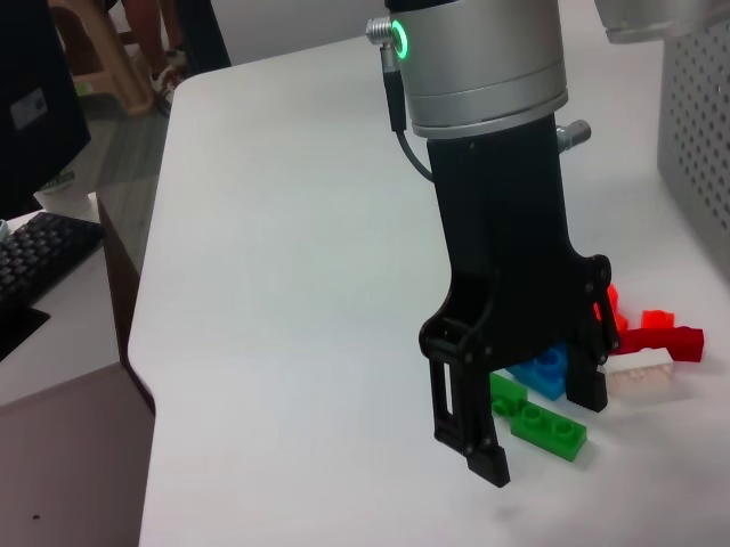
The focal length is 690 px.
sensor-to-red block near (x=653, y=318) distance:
14 inches
